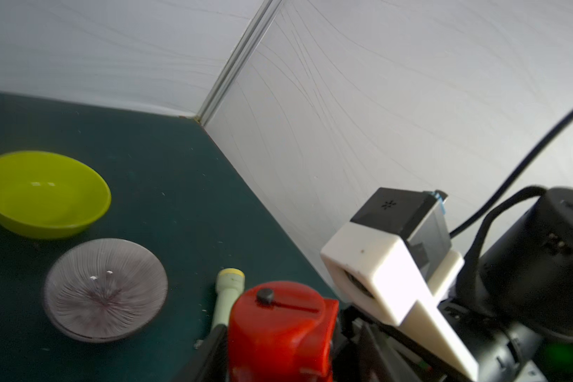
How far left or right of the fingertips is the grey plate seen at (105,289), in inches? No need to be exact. 9in left
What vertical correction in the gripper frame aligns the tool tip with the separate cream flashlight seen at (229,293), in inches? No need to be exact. 8in down
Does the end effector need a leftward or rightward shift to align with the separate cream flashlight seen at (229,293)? left
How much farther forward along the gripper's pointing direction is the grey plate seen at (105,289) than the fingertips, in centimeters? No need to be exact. 16cm
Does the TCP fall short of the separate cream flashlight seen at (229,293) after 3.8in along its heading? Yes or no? yes
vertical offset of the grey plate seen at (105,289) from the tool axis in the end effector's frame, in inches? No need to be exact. 5in down
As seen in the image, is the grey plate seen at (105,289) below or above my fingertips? above
